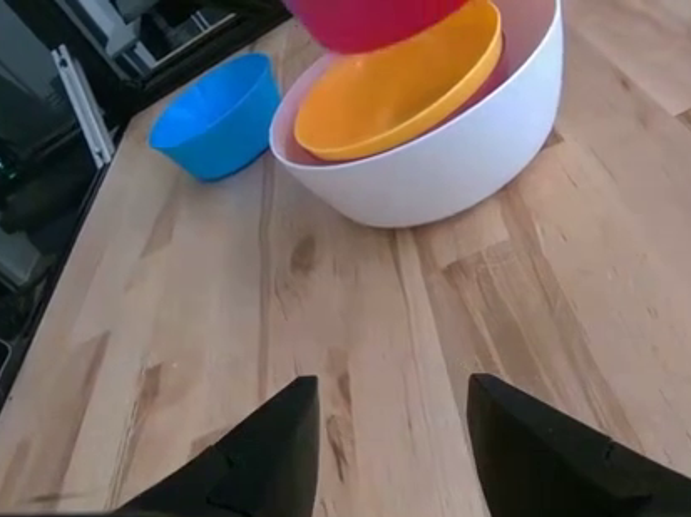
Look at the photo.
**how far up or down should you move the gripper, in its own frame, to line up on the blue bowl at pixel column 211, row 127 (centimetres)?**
You'd move 3.6 cm up.

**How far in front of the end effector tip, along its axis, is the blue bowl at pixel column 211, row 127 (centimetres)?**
Approx. 32.5 cm.

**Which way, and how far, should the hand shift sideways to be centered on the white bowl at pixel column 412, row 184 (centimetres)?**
2.1 cm to the right, approximately.

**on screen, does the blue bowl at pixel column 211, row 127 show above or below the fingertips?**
The blue bowl at pixel column 211, row 127 appears above the fingertips in the photo.

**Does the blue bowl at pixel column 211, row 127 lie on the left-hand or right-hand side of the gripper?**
The blue bowl at pixel column 211, row 127? left.

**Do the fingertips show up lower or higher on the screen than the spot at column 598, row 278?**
The fingertips are lower in the frame.

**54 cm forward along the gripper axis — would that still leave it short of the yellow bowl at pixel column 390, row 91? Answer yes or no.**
No

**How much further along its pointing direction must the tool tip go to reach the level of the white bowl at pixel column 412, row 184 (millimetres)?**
155 mm ahead.

